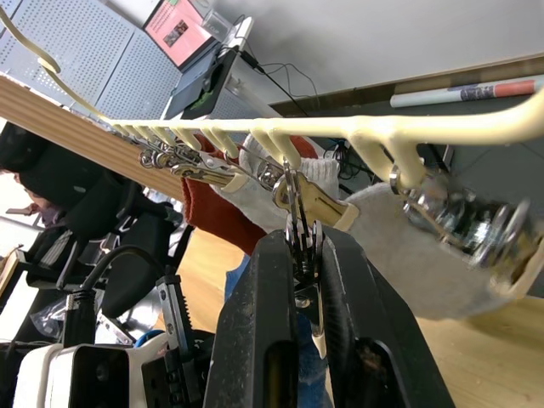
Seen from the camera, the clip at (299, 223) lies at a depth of 4 in.
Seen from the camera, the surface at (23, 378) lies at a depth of 6 in.
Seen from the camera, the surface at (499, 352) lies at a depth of 10 in.
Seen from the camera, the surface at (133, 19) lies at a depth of 54 in.
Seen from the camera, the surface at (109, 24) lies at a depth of 52 in.
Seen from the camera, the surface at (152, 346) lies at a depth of 7 in.
